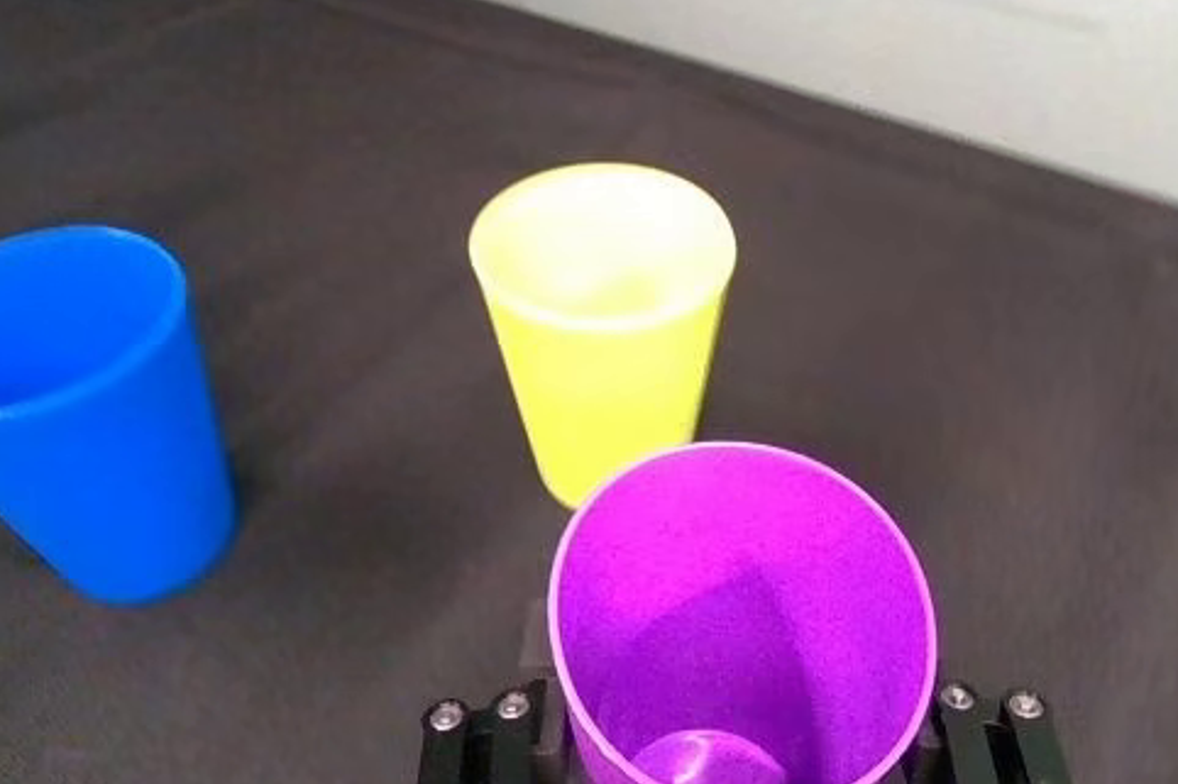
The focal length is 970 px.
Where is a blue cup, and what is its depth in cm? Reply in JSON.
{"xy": [47, 406], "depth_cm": 19.2}
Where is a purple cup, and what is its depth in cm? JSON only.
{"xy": [744, 624], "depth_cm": 18.1}
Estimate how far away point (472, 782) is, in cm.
14.6
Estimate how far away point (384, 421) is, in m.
0.30
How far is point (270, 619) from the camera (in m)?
0.25
